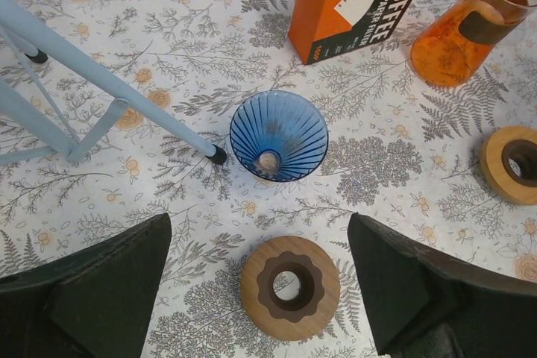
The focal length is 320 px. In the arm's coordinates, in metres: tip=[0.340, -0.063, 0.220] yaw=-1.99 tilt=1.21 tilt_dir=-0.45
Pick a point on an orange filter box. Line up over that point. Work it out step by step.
Orange filter box: pixel (337, 26)
Where the gripper would land: (247, 260)
Offset right in the image: about 0.100 m
Offset up in the image: about 0.266 m
Image right, in the arm's axes = (cos(yaw), sin(yaw)) = (cos(-1.99), sin(-1.99)) = (-0.407, -0.913)
Image up, in the arm's axes = (-sin(yaw), cos(yaw)) = (0.913, -0.407)
Move = offset right * image right + offset up * image up = 0.100 * (-0.407, -0.913) + 0.266 * (0.913, -0.407) = (0.202, -0.200) m
New position = tip + move = (0.340, -0.063) + (0.202, -0.200) = (0.542, -0.263) m
Distance to move = sqrt(0.202^2 + (-0.200)^2) = 0.284 m
Lined up to begin with (within 0.02 m)? 0.284 >= 0.02, so no
